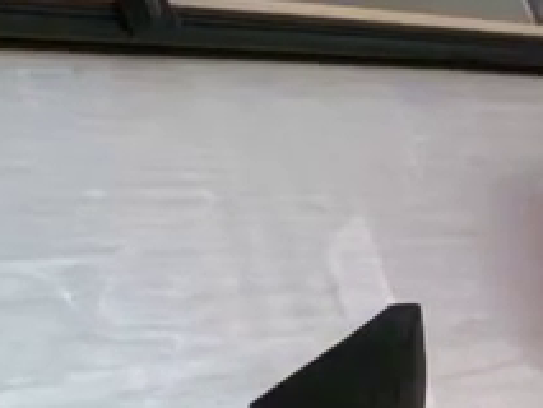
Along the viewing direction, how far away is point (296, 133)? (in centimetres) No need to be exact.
48 cm.
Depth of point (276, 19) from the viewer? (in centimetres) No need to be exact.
50 cm.
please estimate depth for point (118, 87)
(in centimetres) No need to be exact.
46 cm.
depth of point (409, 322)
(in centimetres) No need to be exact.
10 cm.
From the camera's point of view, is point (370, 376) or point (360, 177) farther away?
Point (360, 177).
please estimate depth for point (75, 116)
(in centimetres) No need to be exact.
44 cm.
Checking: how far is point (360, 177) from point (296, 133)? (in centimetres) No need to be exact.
4 cm.
